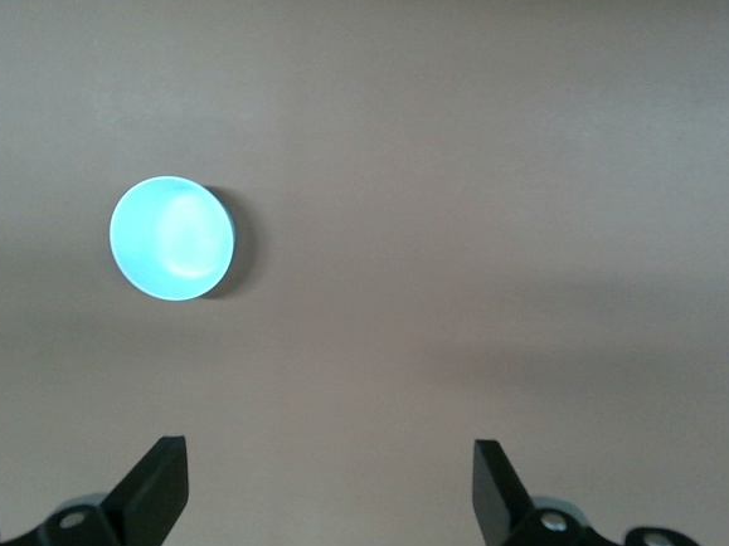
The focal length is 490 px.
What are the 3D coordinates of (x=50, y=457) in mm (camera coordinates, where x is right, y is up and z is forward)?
(-366, -215, 565)

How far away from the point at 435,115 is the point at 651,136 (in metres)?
0.212

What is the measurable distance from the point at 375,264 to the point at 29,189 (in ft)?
1.221

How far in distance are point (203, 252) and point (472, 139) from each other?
29.6cm

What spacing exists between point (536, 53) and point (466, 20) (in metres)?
0.074

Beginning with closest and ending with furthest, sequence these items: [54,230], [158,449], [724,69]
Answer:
[158,449], [724,69], [54,230]

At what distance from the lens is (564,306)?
19.84 inches

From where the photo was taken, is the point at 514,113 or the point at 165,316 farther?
the point at 165,316

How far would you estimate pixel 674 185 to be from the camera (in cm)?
47.8

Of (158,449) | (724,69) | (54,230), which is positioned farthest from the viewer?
(54,230)

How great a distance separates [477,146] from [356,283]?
18.4 cm

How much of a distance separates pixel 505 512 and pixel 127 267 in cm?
45.4

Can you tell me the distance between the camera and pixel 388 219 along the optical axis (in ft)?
1.630

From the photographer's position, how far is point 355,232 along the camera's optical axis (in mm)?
501

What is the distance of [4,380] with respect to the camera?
0.550 metres

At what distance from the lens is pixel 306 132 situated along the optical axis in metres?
0.486

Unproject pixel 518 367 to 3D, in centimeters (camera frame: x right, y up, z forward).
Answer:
(16.4, -10.1, 51.7)

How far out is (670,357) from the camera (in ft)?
1.665

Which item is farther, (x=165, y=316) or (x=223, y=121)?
(x=165, y=316)

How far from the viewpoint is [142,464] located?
0.130 meters

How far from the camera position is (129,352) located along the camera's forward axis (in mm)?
537

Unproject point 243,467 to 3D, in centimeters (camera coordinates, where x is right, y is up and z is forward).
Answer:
(-13.8, -22.3, 55.5)

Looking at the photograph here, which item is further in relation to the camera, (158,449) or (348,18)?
(348,18)
